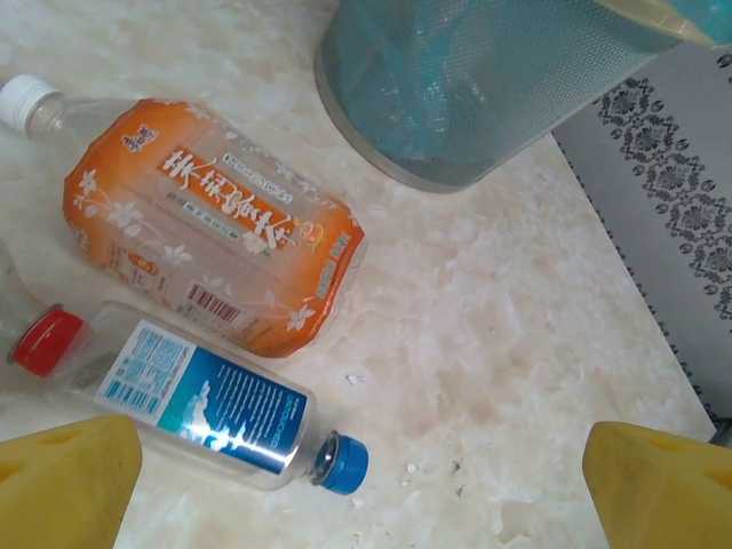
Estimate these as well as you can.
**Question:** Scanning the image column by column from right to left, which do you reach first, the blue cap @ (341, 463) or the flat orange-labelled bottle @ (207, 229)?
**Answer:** the blue cap

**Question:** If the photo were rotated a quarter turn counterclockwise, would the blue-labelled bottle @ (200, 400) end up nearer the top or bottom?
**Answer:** bottom

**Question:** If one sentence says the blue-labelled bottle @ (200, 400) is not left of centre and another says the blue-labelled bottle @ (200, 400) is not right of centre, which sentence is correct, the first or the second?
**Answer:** the second

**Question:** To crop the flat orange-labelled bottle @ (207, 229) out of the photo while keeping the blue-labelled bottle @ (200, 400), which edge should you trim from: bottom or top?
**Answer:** top

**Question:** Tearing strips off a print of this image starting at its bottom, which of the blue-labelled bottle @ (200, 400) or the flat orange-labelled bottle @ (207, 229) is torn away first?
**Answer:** the blue-labelled bottle

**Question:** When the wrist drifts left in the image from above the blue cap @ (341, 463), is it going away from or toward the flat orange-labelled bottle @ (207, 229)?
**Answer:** toward

